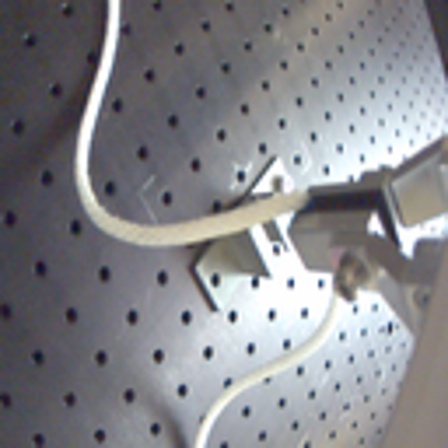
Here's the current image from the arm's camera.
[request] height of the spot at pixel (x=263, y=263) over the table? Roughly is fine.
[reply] 3 cm.
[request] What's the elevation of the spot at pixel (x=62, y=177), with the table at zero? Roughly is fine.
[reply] 0 cm.
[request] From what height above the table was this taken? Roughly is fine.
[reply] 19 cm.
